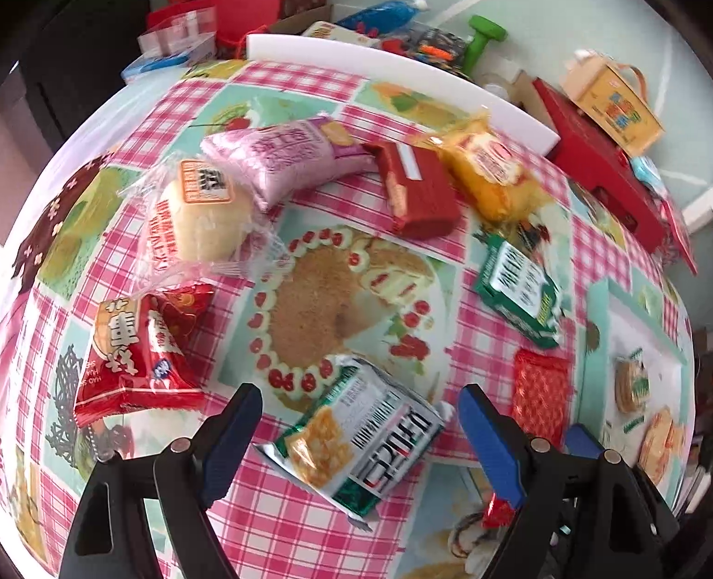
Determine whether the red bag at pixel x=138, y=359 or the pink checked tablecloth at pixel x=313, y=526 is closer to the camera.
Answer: The red bag.
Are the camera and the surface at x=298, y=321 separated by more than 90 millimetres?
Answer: Yes.
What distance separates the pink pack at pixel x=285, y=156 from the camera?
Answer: About 133 millimetres.
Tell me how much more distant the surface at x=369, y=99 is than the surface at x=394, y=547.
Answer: About 115 millimetres.
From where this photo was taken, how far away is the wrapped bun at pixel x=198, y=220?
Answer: About 110 millimetres.
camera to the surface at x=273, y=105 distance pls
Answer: About 203 millimetres.
